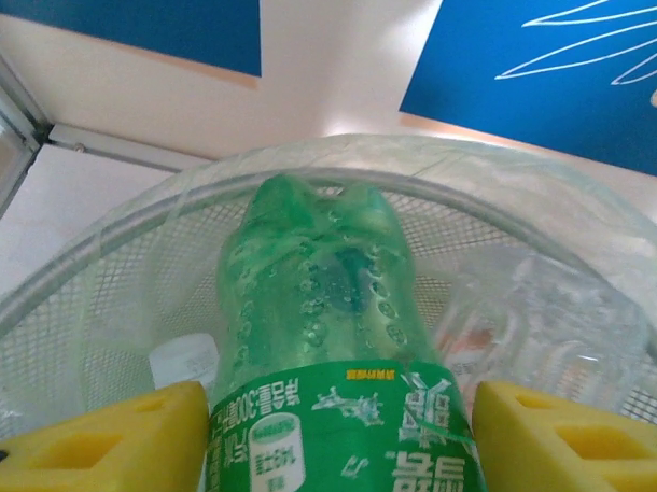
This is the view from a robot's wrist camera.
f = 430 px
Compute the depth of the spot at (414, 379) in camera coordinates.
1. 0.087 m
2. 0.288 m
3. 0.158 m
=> 1
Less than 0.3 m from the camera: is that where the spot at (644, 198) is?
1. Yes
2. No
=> 2
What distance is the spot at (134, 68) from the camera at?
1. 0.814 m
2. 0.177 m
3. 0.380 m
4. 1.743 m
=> 3
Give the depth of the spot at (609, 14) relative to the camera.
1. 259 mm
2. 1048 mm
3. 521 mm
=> 1
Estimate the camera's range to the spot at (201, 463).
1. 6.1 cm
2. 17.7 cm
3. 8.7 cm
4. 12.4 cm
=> 3
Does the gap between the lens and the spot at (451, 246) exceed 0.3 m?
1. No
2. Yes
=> 1
